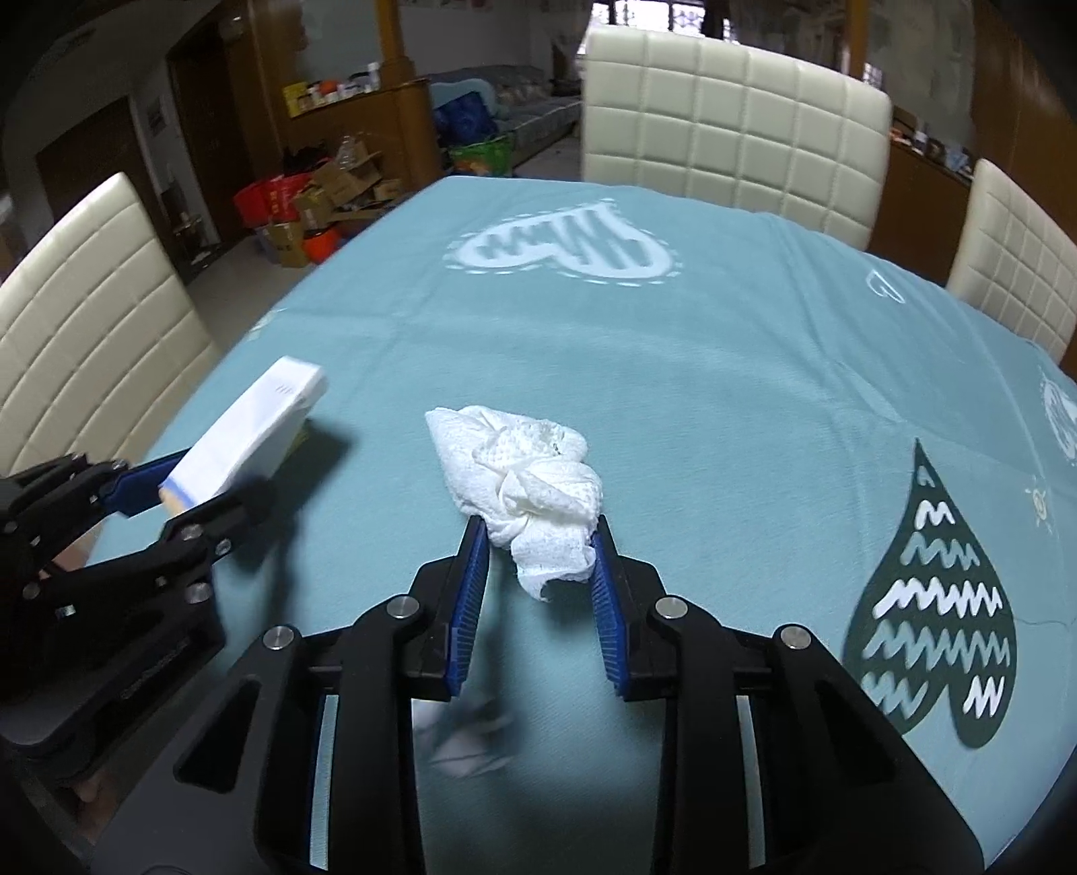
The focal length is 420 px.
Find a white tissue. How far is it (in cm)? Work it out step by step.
Pixel: (517, 472)
Edge pixels: (464, 512), (588, 466)
Span in pixels = sqrt((588 - 464)^2 + (512 - 466)^2) = 132 px
Actual span: about 3.9 cm
Distance = focal length * actual span / span in pixels = 420 * 3.9 / 132 = 12.4 cm
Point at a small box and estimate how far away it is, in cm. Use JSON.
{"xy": [286, 235], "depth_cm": 181.4}
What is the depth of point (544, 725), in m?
0.106
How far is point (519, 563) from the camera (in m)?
0.108
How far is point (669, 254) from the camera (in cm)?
27.2
